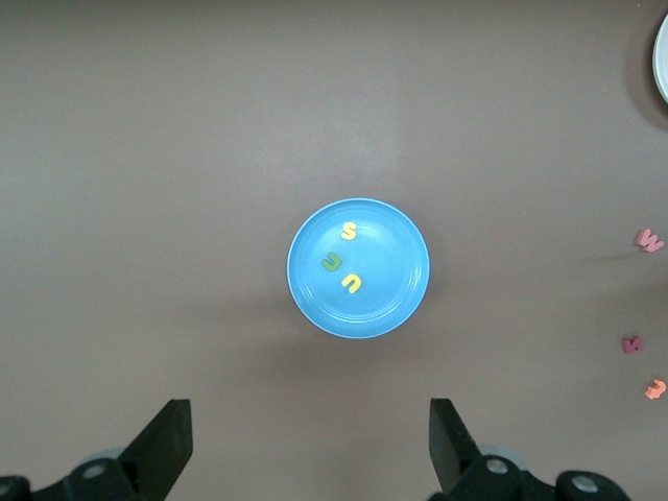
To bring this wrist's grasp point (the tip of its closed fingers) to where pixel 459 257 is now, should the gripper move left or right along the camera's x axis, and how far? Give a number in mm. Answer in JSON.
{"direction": "right", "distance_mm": 187}

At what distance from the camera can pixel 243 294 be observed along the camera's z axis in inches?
23.13

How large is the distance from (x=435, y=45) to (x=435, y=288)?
1.111ft

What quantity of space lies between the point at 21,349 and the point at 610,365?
880mm

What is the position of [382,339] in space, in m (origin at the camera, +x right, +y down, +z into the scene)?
(0.067, 0.125, 0.597)

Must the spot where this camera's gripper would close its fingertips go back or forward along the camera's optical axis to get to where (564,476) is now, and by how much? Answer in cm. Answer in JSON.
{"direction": "back", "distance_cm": 6.5}

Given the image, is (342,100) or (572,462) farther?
(572,462)

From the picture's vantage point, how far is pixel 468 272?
0.587 metres

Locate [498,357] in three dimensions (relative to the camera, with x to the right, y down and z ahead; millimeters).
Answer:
(241, 153, 602)

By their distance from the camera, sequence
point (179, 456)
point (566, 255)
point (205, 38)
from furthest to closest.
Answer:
point (566, 255) → point (205, 38) → point (179, 456)

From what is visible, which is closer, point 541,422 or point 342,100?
point 342,100

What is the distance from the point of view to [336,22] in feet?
1.791

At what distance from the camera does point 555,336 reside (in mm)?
599

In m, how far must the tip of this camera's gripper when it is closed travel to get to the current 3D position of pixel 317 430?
0.492

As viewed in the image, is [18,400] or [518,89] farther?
[18,400]

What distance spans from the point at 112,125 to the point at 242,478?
554 millimetres

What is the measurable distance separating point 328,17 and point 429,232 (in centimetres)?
32.6

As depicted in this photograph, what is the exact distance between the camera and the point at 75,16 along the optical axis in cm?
54.1

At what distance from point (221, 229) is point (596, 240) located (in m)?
0.542

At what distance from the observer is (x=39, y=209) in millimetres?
570

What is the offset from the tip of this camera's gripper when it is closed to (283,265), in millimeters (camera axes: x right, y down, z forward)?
(-67, -47, 419)

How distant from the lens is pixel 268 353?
0.597 meters

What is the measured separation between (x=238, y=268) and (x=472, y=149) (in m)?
0.373

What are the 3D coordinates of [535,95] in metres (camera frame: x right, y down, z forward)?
(0.277, -0.223, 0.560)

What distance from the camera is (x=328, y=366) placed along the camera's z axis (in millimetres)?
601

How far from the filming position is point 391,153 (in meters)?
0.567

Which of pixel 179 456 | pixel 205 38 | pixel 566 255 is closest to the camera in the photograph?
pixel 179 456
